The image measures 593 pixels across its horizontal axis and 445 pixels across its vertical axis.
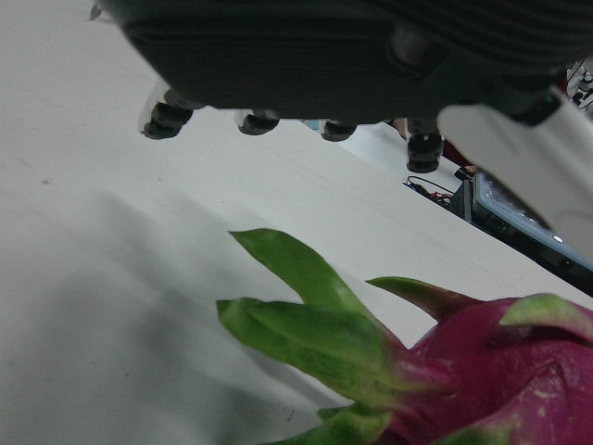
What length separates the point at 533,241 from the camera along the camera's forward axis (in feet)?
2.121

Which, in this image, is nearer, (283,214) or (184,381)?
(184,381)

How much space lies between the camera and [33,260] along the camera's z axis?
231 millimetres

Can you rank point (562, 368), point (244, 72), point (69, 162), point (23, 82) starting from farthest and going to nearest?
1. point (23, 82)
2. point (69, 162)
3. point (562, 368)
4. point (244, 72)

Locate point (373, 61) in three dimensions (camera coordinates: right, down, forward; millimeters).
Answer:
(14, -30, 80)

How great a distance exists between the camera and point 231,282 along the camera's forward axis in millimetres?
284

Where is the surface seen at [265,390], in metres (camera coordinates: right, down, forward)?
(-0.018, 0.092, 0.232)

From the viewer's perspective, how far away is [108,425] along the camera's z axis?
0.609ft

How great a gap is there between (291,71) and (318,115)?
1.5 centimetres

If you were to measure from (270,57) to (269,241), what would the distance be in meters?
0.120

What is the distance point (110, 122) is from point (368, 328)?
326 mm

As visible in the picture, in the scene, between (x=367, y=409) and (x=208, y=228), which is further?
(x=208, y=228)

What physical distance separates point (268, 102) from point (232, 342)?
184mm

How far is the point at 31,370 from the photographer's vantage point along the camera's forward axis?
0.189 m

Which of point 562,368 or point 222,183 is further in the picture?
point 222,183

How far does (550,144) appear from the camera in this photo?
0.265 ft

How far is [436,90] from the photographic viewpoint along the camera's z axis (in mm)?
82

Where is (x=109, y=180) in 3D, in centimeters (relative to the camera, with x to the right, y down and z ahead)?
(-13.7, -2.9, 31.3)

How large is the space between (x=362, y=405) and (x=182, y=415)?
96 mm

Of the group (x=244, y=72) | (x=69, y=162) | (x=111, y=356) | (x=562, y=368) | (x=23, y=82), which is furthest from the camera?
(x=23, y=82)

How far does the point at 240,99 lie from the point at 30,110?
322 millimetres

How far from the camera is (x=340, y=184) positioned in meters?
0.496

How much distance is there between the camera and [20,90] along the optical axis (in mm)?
357
